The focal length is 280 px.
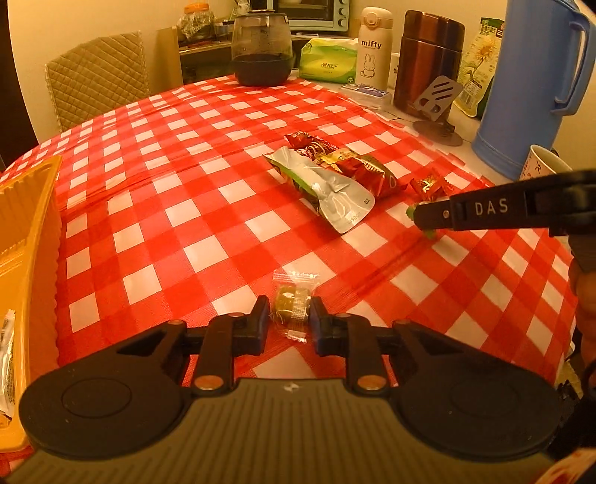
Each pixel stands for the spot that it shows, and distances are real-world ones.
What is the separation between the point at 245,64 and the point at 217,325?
54.1 centimetres

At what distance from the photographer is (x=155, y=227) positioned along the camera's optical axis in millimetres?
224

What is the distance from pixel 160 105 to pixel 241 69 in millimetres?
179

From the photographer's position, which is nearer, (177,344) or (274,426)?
(274,426)

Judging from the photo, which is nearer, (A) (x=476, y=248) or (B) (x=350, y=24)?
(A) (x=476, y=248)

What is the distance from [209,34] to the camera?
0.932 metres

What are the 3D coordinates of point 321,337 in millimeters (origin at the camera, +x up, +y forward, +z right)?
(-38, 99, 12)

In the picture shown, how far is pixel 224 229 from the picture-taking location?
224mm

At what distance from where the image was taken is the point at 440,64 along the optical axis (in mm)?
355

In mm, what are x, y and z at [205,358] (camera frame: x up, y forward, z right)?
(-35, 71, -24)

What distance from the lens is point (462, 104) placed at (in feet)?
1.634

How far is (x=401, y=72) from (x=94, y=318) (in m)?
0.559

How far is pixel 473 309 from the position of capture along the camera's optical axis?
0.168 meters

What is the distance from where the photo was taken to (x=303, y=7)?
3.195 feet

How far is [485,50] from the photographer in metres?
0.407

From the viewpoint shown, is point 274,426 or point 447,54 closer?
point 274,426

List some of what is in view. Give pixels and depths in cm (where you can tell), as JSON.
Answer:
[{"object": "yellow tray", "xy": [25, 231]}, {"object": "Miffy bottle", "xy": [372, 48], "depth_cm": 42.3}, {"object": "blue thermos", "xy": [533, 85]}, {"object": "small clear-wrapped candy", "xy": [291, 301]}, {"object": "dark glass jar", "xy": [261, 48]}, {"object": "tissue pack", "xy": [328, 64], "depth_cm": 53.8}]

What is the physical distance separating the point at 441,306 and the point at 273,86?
51.7 centimetres
